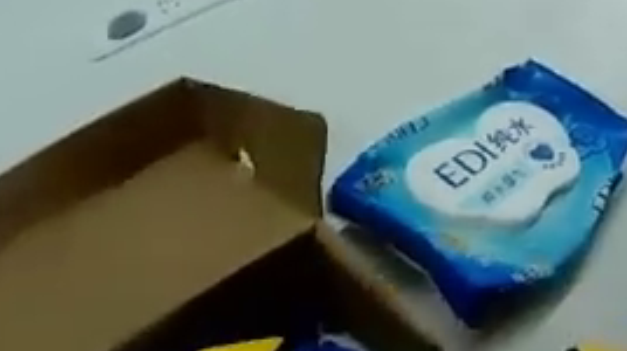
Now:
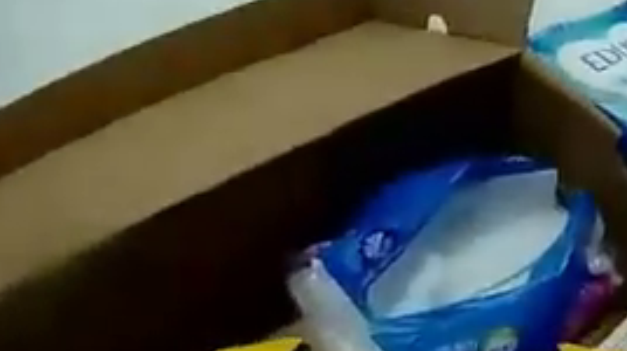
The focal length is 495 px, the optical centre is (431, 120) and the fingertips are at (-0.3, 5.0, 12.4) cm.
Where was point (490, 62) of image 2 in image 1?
[280, 243]
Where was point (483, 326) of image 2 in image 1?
out of view
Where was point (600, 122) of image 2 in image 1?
[410, 321]
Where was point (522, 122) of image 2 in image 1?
[337, 297]
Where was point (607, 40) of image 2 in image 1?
[473, 137]
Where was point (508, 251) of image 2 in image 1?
out of view
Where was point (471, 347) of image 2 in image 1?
out of view
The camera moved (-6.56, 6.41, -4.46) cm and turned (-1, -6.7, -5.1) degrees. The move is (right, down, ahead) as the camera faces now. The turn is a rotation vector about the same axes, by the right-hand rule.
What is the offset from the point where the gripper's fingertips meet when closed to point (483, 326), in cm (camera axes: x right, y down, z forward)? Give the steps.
In image 1: out of view, so can't triangulate
Estimated depth ≈ 16.9 cm
Right of the camera ≈ 1.9 cm
Down from the camera ≈ 7.5 cm
From the fingertips = (right, down, depth) - fingertips = (1.9, 7.5, 16.9) - (-0.3, 5.0, 12.4) = (2.2, 2.5, 4.5) cm
Would the fingertips close on that exact spot? no
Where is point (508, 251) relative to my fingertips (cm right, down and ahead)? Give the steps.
In image 1: out of view, so can't triangulate
Estimated depth ≈ 19.9 cm
Right of the camera ≈ 3.2 cm
Down from the camera ≈ 5.5 cm
From the fingertips = (right, down, depth) - fingertips = (3.2, 5.5, 19.9) - (-0.3, 5.0, 12.4) = (3.5, 0.5, 7.5) cm
Would the fingertips close on that exact spot? no
